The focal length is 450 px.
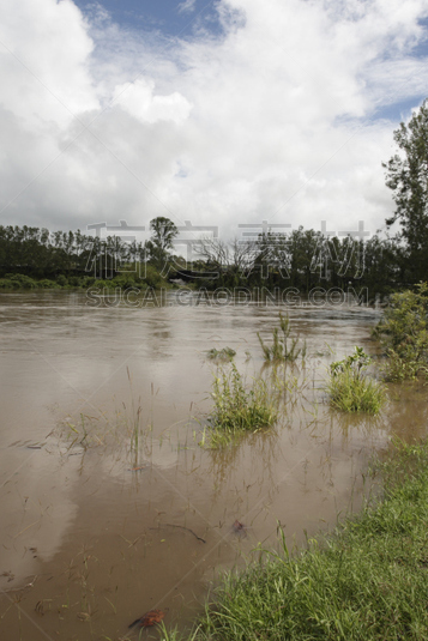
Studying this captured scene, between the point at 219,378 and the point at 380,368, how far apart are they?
3.63 meters

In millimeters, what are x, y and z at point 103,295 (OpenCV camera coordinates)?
(-10261, -2510, 42646)

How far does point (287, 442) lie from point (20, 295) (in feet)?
113

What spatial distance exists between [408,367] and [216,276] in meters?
43.7

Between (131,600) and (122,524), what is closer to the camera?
(131,600)

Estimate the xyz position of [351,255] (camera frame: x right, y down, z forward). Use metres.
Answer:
(14.94, -7.11, 48.17)

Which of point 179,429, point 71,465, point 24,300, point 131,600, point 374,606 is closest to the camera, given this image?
point 374,606

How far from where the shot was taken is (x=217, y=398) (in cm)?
636

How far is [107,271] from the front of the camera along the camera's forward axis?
56469mm

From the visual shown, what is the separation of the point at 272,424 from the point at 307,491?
1845mm

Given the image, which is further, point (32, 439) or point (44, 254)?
point (44, 254)

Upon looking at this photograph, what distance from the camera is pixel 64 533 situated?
12.0ft

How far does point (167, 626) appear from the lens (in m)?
2.73

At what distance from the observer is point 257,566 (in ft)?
10.3

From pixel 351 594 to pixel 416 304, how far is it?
8.26m

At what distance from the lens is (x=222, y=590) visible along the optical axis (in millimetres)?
2907

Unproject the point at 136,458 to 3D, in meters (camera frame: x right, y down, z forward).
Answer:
(-0.82, 1.43, 5.05)

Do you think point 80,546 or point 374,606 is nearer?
point 374,606

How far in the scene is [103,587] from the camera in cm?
306

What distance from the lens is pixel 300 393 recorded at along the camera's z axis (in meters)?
7.81

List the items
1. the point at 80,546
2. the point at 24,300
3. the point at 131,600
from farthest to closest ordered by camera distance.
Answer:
the point at 24,300 → the point at 80,546 → the point at 131,600

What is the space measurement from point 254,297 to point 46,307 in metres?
22.5

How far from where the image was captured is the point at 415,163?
19.2 m
